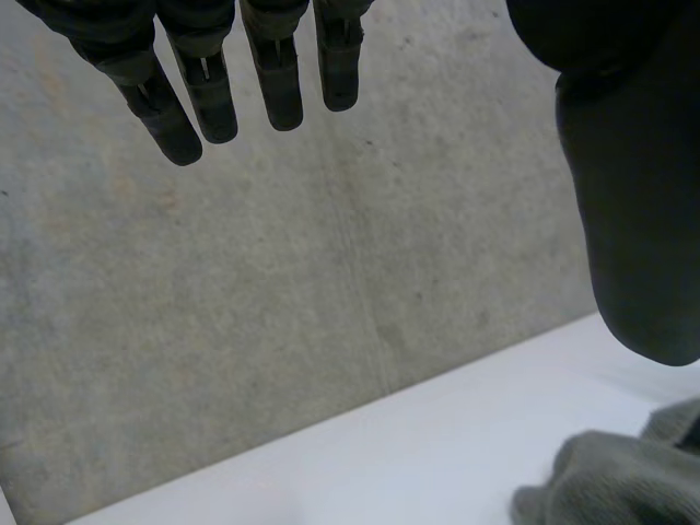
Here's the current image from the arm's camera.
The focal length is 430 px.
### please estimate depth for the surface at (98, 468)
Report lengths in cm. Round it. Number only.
62

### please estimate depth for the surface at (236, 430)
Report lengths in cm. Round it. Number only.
67

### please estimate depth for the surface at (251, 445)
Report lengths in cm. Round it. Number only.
68

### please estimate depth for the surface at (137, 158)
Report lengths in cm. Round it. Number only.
60

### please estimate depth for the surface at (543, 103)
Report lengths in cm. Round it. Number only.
79

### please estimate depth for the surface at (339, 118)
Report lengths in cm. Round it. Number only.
68

